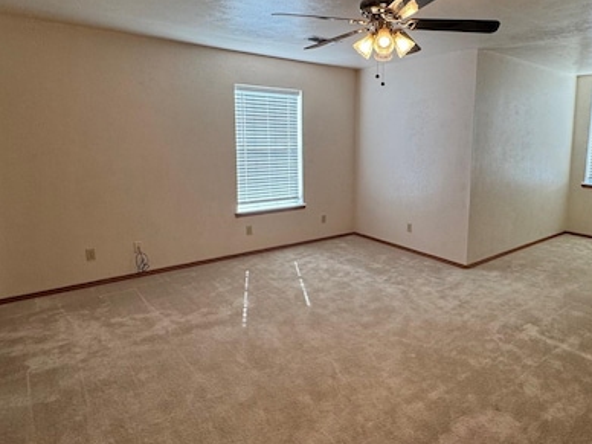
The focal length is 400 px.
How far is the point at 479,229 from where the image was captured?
4.25 metres

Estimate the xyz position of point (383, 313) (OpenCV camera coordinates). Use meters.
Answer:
(0.75, 0.74, 3.29)

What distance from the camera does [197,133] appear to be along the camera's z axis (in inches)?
176

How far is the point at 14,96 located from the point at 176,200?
1.56 metres

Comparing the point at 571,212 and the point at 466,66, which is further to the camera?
the point at 571,212

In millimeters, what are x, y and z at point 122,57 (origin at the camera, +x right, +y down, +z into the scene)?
(-1568, -1565, 4010)

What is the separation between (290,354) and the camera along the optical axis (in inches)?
111

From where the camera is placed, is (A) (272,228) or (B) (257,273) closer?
(B) (257,273)

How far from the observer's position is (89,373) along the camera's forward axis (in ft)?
9.12

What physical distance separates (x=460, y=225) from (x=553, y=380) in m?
2.17

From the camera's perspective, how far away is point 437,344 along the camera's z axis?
278 cm

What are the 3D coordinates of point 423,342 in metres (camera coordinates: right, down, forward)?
(0.93, 0.85, 2.81)

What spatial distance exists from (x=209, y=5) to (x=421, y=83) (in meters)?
2.57

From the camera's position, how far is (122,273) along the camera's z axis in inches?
172

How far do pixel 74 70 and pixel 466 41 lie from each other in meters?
3.56

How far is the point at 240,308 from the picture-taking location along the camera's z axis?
3.56 metres

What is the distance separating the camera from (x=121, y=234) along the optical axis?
431cm

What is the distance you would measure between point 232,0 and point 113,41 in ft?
5.56

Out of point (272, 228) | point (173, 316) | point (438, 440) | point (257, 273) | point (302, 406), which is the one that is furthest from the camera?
point (272, 228)

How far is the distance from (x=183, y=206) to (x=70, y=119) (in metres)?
1.27

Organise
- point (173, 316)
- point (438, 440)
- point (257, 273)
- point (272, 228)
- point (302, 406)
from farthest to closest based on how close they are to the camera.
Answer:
point (272, 228)
point (257, 273)
point (173, 316)
point (302, 406)
point (438, 440)

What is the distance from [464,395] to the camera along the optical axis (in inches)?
87.4

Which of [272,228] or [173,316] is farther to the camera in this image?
[272,228]
